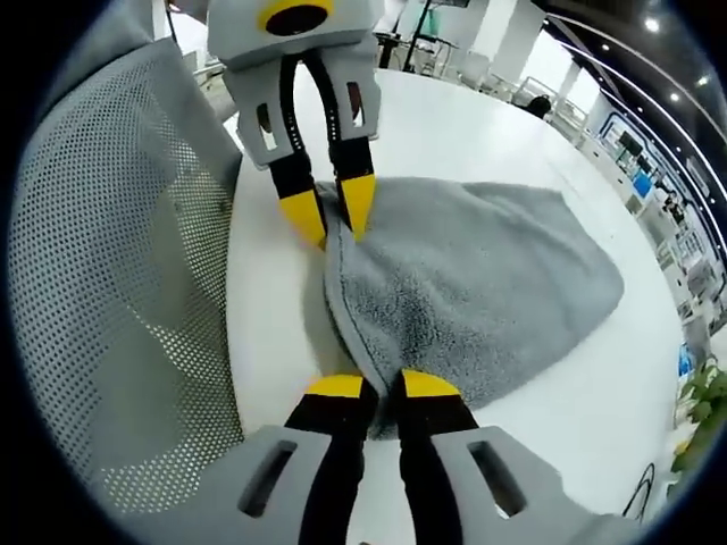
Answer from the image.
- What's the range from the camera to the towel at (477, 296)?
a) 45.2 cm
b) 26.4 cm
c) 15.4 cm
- c)
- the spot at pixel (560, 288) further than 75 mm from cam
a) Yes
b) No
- a)
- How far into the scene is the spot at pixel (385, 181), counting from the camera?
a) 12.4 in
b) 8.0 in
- b)
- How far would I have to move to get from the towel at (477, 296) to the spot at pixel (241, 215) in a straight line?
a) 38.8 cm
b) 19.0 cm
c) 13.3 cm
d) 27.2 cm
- b)
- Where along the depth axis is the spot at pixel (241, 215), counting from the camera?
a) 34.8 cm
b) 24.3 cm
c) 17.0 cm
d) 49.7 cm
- c)
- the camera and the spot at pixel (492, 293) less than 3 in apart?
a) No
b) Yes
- a)
